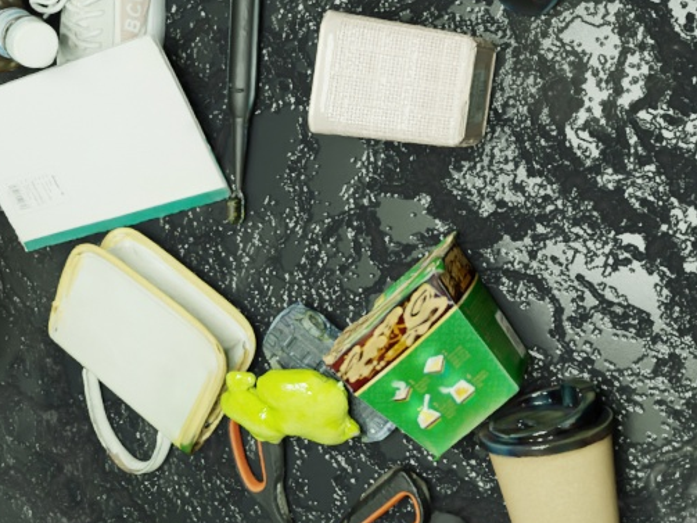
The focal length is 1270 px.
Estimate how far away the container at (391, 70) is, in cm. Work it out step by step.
Opposite edges: (314, 70), (490, 96)
Actual size: about 12.9 cm
Size in pixels = sqrt((490 - 314)^2 + (96 - 70)^2) = 178 px
Distance = focal length * actual size / size in pixels = 1270 * 12.9 / 178 = 92.0 cm
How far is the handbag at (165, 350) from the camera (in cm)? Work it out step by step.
Opposite edges: (103, 236), (205, 440)
Actual size: about 18.6 cm
Size in pixels = sqrt((205 - 103)^2 + (440 - 236)^2) = 228 px
Distance = focal length * actual size / size in pixels = 1270 * 18.6 / 228 = 103.6 cm
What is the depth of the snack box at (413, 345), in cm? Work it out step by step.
Opposite edges: (354, 396), (484, 284)
Actual size: about 12.2 cm
Size in pixels = sqrt((484 - 354)^2 + (396 - 284)^2) = 172 px
Distance = focal length * actual size / size in pixels = 1270 * 12.2 / 172 = 90.1 cm
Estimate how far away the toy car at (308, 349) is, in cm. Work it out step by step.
Opposite edges: (268, 327), (394, 429)
Actual size: about 12.3 cm
Size in pixels = sqrt((394 - 268)^2 + (429 - 327)^2) = 162 px
Distance = focal length * actual size / size in pixels = 1270 * 12.3 / 162 = 96.4 cm
